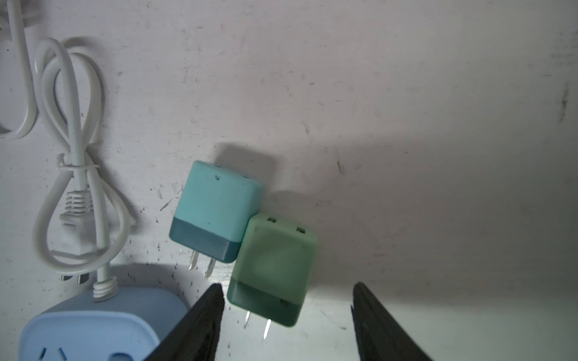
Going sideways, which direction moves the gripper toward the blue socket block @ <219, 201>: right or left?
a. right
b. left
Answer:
b.
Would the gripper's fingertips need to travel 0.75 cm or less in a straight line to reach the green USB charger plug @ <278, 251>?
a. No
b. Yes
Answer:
a.
